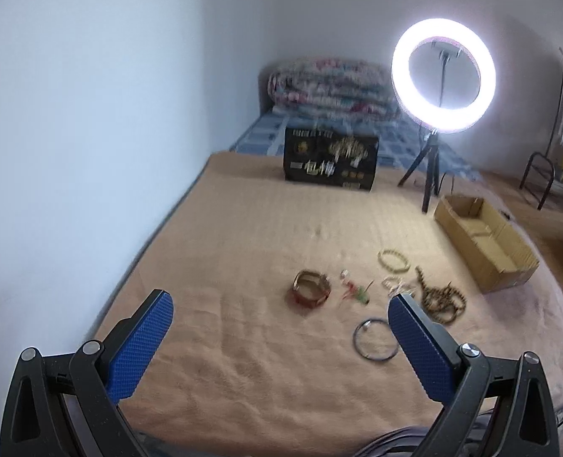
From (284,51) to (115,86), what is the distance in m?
1.437

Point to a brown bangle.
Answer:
[310, 289]

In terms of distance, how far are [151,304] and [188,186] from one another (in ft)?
1.956

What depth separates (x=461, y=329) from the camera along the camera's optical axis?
31.9 centimetres

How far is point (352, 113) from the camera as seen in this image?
1.224 m

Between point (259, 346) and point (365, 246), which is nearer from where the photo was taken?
point (259, 346)

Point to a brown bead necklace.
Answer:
(441,298)

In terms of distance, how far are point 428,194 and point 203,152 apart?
0.616 meters

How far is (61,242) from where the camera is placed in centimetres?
25.8

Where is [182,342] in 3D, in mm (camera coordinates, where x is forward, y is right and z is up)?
(319, -137, -160)

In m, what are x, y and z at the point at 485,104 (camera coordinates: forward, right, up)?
(0.412, 0.480, 0.283)

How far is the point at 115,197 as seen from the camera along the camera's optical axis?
0.371 m

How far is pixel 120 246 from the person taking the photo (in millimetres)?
394

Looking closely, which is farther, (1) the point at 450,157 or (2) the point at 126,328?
(1) the point at 450,157

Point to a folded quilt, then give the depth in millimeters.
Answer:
[331, 88], 1160 millimeters

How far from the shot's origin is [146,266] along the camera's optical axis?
41.7 centimetres

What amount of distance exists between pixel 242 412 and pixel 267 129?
107.1 centimetres

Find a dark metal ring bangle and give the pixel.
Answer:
[374,339]

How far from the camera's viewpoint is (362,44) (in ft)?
4.224

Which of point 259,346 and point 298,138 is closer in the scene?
point 259,346

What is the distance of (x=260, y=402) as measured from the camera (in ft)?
0.847
